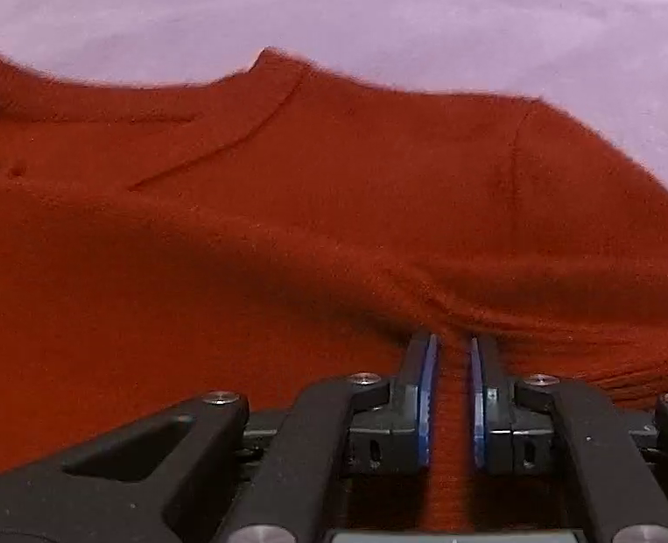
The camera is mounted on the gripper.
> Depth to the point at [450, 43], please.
28.0 cm
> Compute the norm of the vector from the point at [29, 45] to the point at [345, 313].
24.2 cm
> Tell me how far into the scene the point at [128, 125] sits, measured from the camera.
22.9 cm
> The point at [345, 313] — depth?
15.9 cm
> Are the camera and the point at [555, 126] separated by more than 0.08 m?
Yes
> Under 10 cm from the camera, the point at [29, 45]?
No
